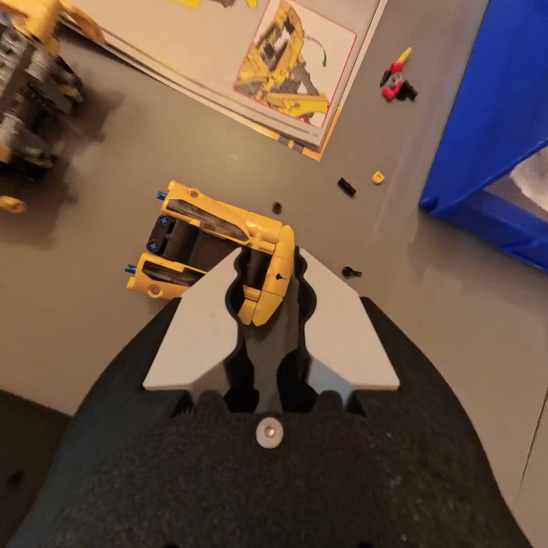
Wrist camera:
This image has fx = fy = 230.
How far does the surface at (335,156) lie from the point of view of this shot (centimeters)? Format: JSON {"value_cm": 18.6}
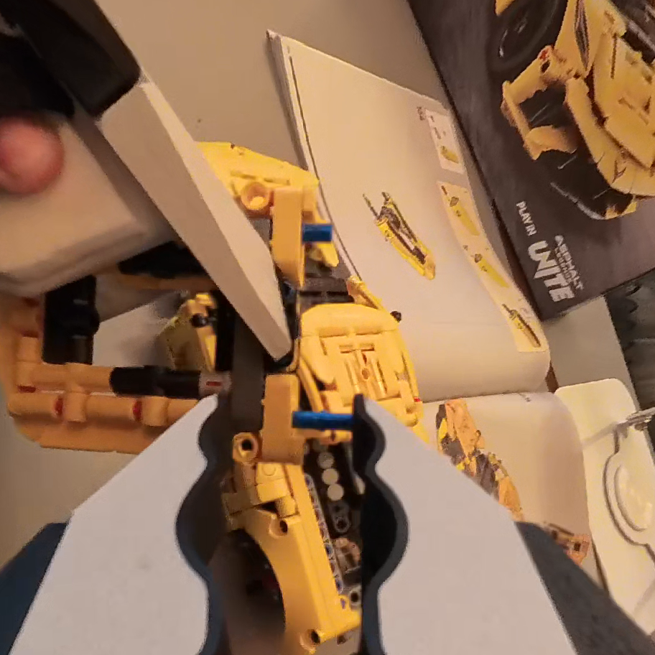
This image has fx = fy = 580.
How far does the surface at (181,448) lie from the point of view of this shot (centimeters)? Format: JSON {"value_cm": 10.8}
